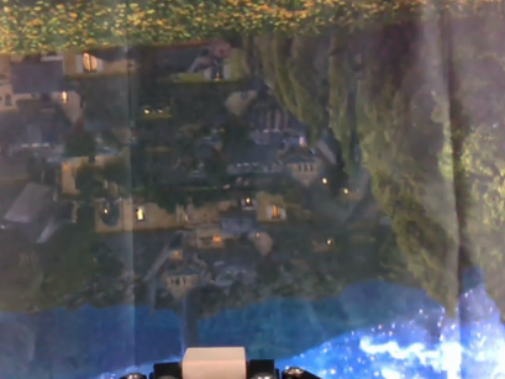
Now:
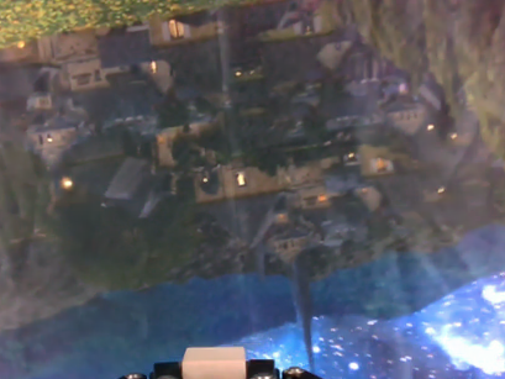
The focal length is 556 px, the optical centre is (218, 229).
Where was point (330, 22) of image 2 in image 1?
[239, 71]
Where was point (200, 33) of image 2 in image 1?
[113, 69]
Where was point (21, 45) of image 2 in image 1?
out of view
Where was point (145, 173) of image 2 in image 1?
[46, 199]
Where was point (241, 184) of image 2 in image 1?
[140, 218]
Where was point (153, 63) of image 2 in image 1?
[64, 93]
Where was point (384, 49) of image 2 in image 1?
[288, 102]
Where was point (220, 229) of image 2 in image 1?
[115, 260]
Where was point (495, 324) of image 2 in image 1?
[369, 374]
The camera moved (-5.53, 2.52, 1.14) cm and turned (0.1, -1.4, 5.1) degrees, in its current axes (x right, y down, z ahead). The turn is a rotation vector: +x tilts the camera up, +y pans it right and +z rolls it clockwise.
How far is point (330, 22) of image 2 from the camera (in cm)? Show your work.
Same point in image 1: (239, 71)
Lens distortion: small
Without the rotation = (239, 71) rotated by (-0.1, 1.4, -5.1) degrees = (238, 70)
Disparity in x = 238 - 330 = -92 px
Pixels from centre = 238 - 218 = 20 px
Depth = (focal length · move right - pixels from centre · move ahead) / disparity = (556 · (-5.53) - 20 · 1.14) / (-92) = (-3074.68 - 22.8) / (-92) = -3097.48 / (-92) = 33.7 cm
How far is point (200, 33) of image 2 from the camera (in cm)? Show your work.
Same point in image 1: (113, 69)
Lens distortion: small
Without the rotation = (113, 69) rotated by (-0.1, 1.4, -5.1) degrees = (113, 80)
Disparity in x = 113 - 200 = -87 px
Pixels from centre = 113 - 218 = -105 px
Depth = (focal length · move right - pixels from centre · move ahead) / disparity = (556 · (-5.53) - (-105) · 1.14) / (-87) = (-3074.68 - (-119.7)) / (-87) = -2954.98 / (-87) = 34.0 cm
